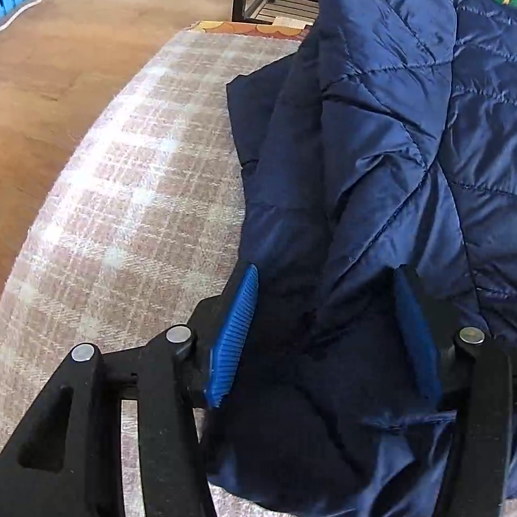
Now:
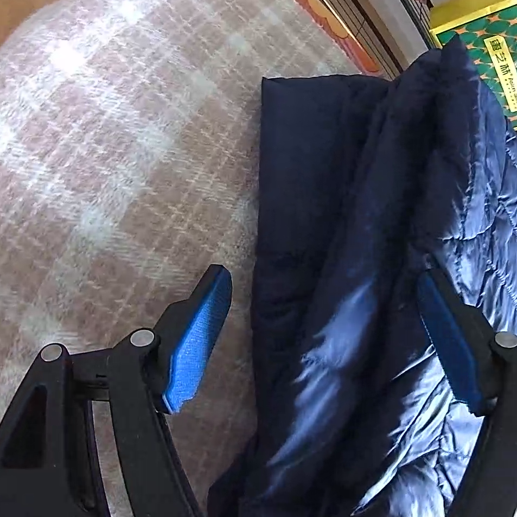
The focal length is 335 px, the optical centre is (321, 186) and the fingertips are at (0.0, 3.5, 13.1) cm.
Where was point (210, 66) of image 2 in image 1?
[195, 99]
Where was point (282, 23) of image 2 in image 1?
[239, 52]
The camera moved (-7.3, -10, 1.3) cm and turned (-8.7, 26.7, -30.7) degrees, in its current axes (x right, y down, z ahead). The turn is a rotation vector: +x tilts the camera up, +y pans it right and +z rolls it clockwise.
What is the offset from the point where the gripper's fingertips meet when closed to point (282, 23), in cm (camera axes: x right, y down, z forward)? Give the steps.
Same point in image 1: (239, 52)
Lens distortion: significant, but it mostly cancels in the depth
Corrected for the turn = (239, 52) rotated by (8.7, -26.7, 30.7) degrees = (162, -126)
Disparity in y = -126 − 23 = -149 px
Pixels from centre = -126 − 186 = -312 px
Depth = (focal length × move down − pixels from centre × move ahead) / disparity = (335 × (-10) − (-312) × 1.3) / (-149) = (-3350 − (-405.6)) / (-149) = -2944.4 / (-149) = 19.8 cm
Right of the camera ≈ -2.6 cm
Down from the camera ≈ -10.6 cm
Offset = (right, down, depth) − fingertips = (-2.6, -10.6, 19.8) − (0.0, 3.5, 13.1) = (-2.6, -14.1, 6.7) cm
Between the fingers? no
